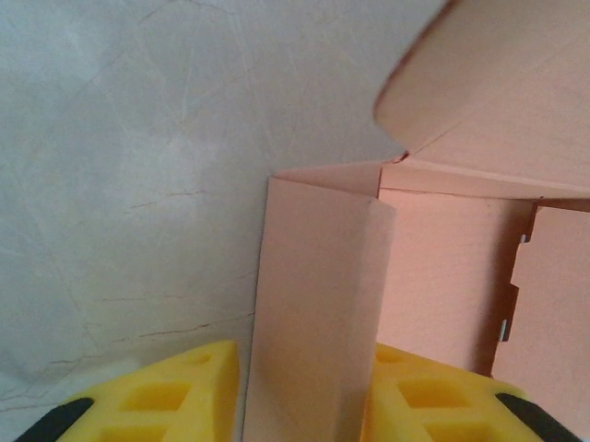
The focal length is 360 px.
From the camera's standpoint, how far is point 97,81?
7.1 centimetres

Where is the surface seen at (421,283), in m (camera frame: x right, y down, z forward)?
(0.051, 0.024, 0.140)

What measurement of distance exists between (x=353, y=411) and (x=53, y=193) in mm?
73

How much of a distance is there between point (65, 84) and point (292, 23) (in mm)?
54

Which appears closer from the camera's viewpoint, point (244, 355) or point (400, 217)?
point (244, 355)

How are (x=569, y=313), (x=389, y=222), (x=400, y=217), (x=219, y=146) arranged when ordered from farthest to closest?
(x=569, y=313), (x=400, y=217), (x=219, y=146), (x=389, y=222)

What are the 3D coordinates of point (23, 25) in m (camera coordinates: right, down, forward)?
(-0.047, -0.035, 0.063)

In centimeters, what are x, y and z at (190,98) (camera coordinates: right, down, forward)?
(-2.2, -2.8, 8.1)

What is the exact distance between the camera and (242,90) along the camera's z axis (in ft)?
0.286

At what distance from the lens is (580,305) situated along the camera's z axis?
155 mm

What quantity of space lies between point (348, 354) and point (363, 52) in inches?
3.29

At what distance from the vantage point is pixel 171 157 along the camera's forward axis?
81mm

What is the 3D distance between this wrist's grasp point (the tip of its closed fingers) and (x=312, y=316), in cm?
2.1

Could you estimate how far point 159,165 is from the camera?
0.080 metres

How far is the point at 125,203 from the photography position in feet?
0.255

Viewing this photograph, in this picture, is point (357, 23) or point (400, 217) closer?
point (357, 23)

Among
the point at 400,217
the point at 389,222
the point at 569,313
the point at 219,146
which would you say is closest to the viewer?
the point at 389,222

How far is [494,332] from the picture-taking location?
18.3 centimetres

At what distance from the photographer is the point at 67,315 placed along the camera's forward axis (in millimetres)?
76

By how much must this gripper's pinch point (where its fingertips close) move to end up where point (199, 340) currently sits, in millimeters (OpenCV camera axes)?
(-24, -4, 1)

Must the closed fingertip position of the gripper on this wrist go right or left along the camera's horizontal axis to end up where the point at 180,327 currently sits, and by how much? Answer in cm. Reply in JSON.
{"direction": "left", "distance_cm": 2.8}

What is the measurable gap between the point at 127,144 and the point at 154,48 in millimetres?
21

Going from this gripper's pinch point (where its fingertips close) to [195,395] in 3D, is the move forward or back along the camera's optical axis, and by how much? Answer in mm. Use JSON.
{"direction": "back", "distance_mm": 29}

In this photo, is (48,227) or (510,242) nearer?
(48,227)

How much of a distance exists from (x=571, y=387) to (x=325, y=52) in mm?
176

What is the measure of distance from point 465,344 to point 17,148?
18.2 centimetres

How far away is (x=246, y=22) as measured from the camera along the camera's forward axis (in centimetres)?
8.4
